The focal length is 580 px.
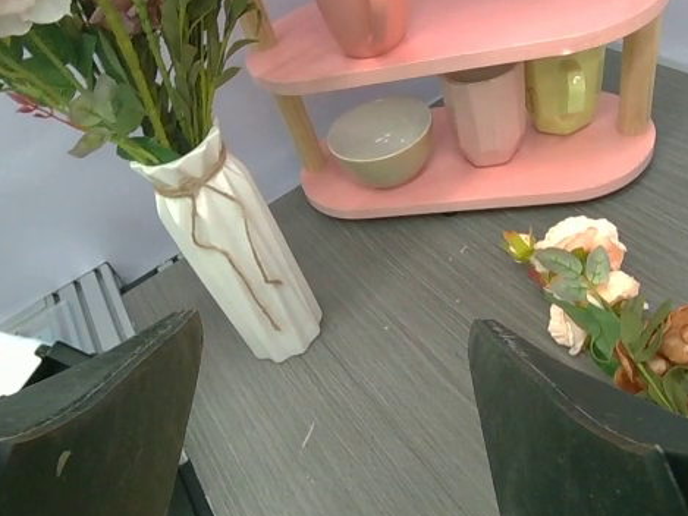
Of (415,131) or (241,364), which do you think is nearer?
(241,364)

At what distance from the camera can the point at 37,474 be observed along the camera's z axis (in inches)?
2.82

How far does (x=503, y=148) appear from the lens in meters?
0.595

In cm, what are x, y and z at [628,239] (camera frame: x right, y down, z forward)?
(26.7, -1.7, 53.6)

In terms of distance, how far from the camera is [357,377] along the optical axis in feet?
1.708

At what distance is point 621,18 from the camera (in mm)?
447

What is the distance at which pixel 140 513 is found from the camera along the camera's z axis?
0.356ft

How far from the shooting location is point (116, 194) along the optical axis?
71.6 centimetres

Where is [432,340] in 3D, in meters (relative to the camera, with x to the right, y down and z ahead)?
(0.080, 0.076, 0.525)

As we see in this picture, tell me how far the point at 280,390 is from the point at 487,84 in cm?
34.3

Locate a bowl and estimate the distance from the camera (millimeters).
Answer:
(380, 139), 652 millimeters

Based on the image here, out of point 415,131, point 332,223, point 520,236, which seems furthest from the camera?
point 332,223

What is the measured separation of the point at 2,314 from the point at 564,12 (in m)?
0.724

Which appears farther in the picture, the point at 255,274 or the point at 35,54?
the point at 255,274

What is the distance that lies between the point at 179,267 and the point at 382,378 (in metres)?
0.319

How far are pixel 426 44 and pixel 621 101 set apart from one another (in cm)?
22.1

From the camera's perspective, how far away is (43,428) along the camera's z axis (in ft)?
0.247

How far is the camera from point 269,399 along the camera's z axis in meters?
0.532
